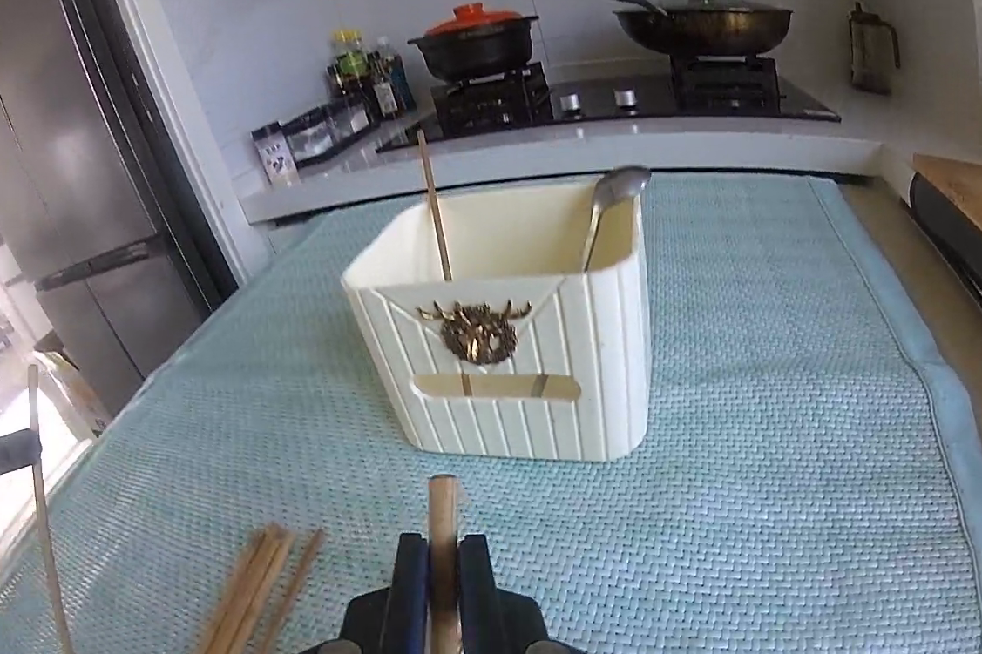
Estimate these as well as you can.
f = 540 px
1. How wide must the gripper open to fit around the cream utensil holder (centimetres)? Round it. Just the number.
15
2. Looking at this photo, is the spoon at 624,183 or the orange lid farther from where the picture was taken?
orange lid
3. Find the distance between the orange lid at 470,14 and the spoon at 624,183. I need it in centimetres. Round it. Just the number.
75
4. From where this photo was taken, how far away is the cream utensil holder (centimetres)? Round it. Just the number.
26
